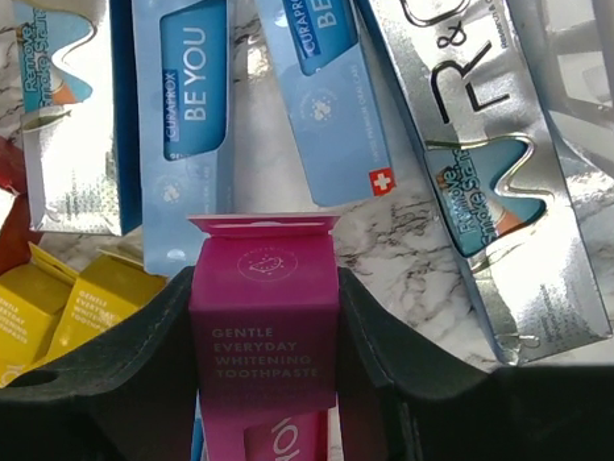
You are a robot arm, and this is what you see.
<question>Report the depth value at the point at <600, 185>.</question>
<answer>242 mm</answer>
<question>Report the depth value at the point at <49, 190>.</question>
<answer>230 mm</answer>
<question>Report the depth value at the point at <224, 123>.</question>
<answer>233 mm</answer>
